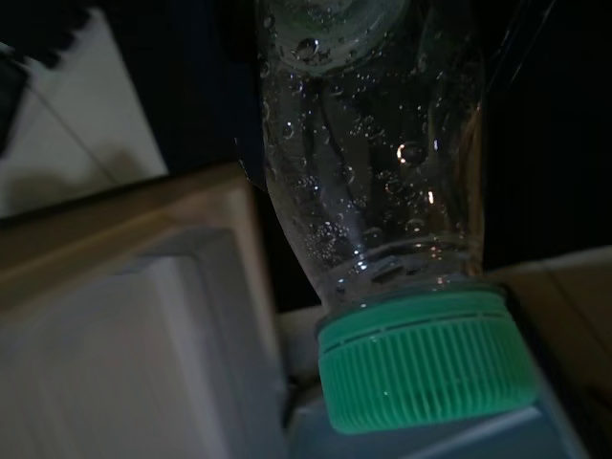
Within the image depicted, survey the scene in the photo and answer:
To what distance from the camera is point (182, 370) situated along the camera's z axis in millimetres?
451

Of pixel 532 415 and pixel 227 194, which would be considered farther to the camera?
pixel 227 194

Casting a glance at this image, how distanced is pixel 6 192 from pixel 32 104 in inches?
9.00

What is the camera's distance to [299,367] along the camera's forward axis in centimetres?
84.5

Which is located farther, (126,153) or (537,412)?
(126,153)

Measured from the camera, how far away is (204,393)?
1.545 ft

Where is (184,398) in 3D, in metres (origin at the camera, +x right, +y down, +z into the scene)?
(-0.150, 0.198, 0.457)

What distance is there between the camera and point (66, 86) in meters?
0.807

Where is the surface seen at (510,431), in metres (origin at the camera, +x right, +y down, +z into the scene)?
(0.247, 0.240, 0.458)

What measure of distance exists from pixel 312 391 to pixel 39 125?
84.4 cm

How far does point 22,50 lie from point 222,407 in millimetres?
795

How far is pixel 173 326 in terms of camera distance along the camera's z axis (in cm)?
43.4

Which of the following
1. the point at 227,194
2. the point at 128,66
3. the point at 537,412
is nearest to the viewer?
the point at 537,412

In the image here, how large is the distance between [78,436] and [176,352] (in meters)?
0.133

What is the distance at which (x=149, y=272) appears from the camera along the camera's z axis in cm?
40.0

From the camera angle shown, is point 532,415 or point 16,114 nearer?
point 532,415

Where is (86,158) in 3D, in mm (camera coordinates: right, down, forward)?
(-495, -172, 841)

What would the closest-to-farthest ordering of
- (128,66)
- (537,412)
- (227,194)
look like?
(537,412) → (227,194) → (128,66)

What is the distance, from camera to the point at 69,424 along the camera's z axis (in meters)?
0.315

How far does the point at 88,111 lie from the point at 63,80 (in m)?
0.081

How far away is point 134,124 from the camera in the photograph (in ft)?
2.625

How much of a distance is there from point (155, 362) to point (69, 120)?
2.214 feet

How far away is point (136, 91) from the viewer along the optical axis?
2.544ft
